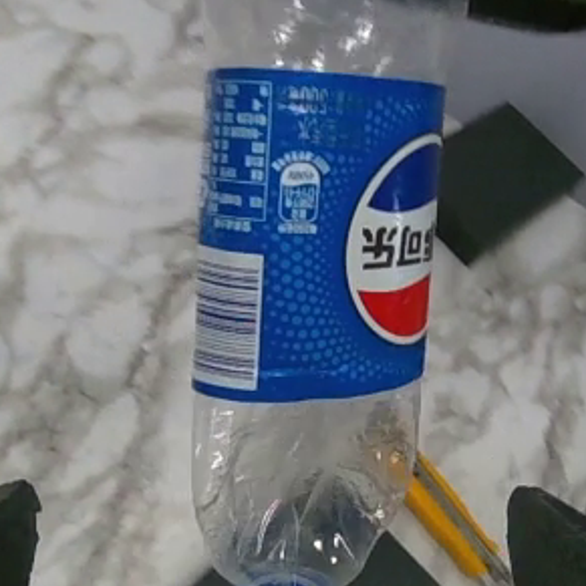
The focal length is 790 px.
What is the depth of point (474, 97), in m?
0.723
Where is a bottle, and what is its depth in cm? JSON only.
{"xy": [325, 31], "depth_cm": 17.4}
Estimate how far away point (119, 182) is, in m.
0.568
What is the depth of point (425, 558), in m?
0.500
